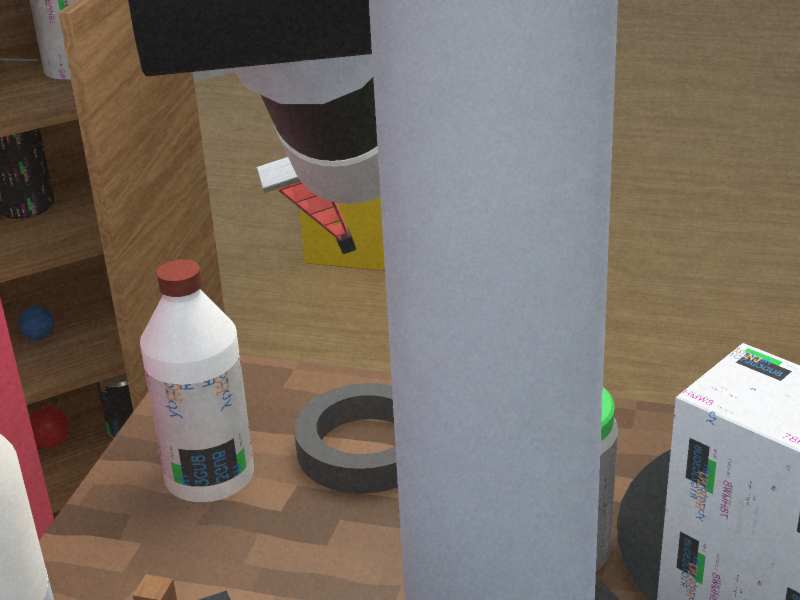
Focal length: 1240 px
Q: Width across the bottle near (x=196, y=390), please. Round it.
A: 7 cm wide.
